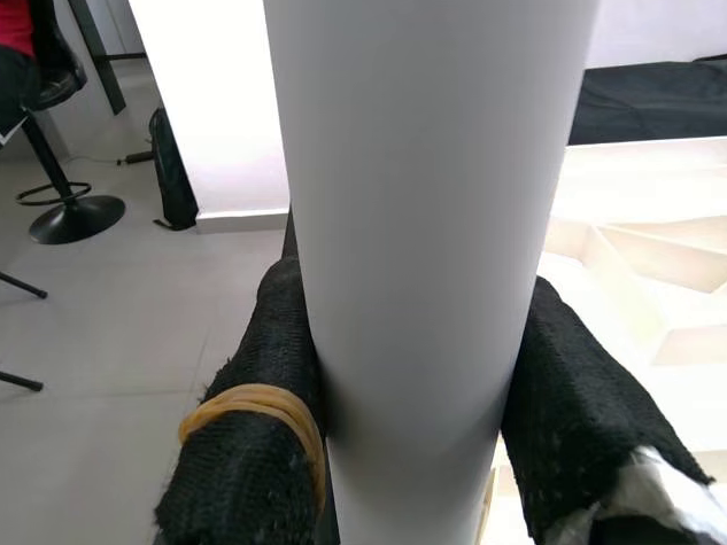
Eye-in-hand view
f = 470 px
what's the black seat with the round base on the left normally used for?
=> sitting on
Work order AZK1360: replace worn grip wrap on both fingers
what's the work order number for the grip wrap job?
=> AZK1360
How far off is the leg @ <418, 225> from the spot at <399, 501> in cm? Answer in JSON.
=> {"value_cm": 5.4}
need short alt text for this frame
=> White cylinder between two black-wrapped gripper fingers
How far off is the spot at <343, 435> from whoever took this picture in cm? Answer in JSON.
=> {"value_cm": 7.6}
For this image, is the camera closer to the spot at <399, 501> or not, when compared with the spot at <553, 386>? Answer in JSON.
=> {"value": false}
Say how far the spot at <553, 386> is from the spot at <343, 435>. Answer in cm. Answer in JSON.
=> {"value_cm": 3.4}
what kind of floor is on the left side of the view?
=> It's a light grey tiled floor.
